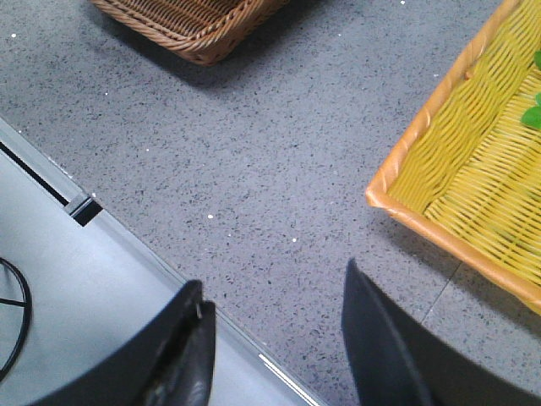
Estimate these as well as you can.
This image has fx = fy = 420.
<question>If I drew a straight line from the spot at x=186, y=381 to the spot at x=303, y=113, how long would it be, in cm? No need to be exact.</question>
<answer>It's about 33 centimetres.</answer>
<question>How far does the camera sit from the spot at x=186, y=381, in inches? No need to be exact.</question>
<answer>I'd estimate 3 inches.</answer>
